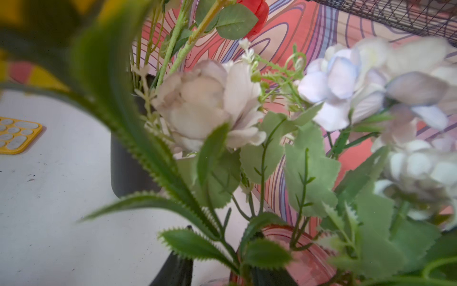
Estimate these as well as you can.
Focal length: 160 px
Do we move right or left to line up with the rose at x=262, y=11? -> right
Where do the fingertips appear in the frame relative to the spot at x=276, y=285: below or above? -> above
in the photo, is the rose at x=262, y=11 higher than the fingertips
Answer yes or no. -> yes
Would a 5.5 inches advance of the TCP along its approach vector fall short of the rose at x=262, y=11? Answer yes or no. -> yes
